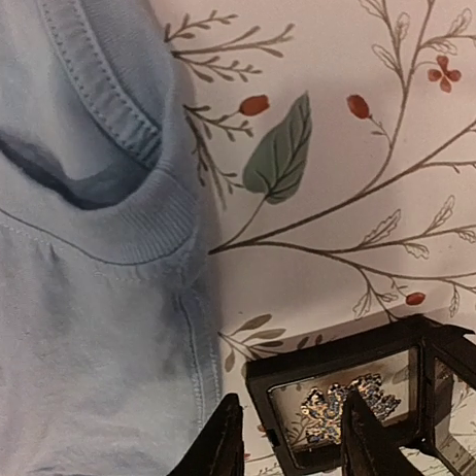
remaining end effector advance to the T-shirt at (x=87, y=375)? About 1.2 centimeters
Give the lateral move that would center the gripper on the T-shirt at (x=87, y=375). 7.5 centimeters left
